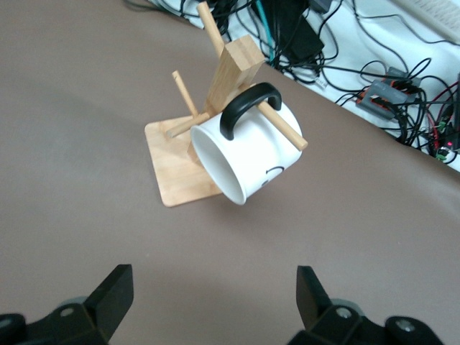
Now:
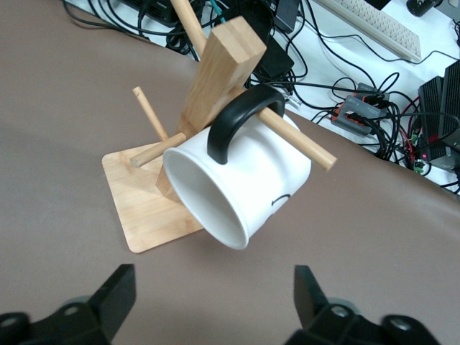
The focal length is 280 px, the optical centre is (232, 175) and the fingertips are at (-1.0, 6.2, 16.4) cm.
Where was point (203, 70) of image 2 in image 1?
[220, 70]
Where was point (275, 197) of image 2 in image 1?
[269, 167]
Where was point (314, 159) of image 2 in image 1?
[293, 143]
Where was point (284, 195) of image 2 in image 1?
[277, 166]
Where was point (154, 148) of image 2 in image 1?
[185, 124]
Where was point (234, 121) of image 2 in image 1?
[238, 111]
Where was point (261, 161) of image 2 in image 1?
[260, 140]
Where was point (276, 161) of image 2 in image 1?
[272, 141]
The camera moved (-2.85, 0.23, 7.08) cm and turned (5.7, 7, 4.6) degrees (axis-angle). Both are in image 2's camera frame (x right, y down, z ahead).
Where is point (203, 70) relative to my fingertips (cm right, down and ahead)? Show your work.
Same point in image 1: (220, 70)
Lens distortion: small
Corrected for the turn = (220, 70) rotated by (-5.7, -7, -4.6) degrees = (179, 102)
Shift in y = 102 - 70 = 32 px
Pixels from centre = 102 - 175 = -73 px
Depth = (focal length * move down - pixels from centre * move ahead) / shift = (280 * 0.23 - (-73) * 7.08) / 32 = (64.4 - (-516.84)) / 32 = 581.24 / 32 = 18.2 cm
Right of the camera = (x - centre x) * depth / focal length = (203 - 232) * 18.2 / 280 = -1.9 cm
Down from the camera = (y - centre y) * depth / focal length = (70 - 175) * 18.2 / 280 = -6.8 cm
From the fingertips = (right, down, depth) - fingertips = (-1.9, -6.8, 18.2) - (-1.0, 6.2, 16.4) = (-0.9, -13.0, 1.8) cm
Is that point where the fingertips would close? no
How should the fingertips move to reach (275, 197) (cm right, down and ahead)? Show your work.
Same point in image 1: (269, 167)
Lens distortion: small
Corrected for the turn = (269, 167) rotated by (-5.7, -7, -4.6) degrees = (235, 193)
Shift in x = 235 - 275 = -40 px
Pixels from centre = 235 - 232 = 3 px
Depth = (focal length * move right - pixels from centre * move ahead) / shift = (280 * (-2.85) - 3 * 7.08) / (-40) = (-798 - 21.24) / (-40) = -819.24 / (-40) = 20.5 cm
Right of the camera = (x - centre x) * depth / focal length = (275 - 232) * 20.5 / 280 = 3.1 cm
Down from the camera = (y - centre y) * depth / focal length = (197 - 175) * 20.5 / 280 = 1.6 cm
From the fingertips = (right, down, depth) - fingertips = (3.1, 1.6, 20.5) - (-1.0, 6.2, 16.4) = (4.1, -4.6, 4.1) cm
Is that point where the fingertips would close? no
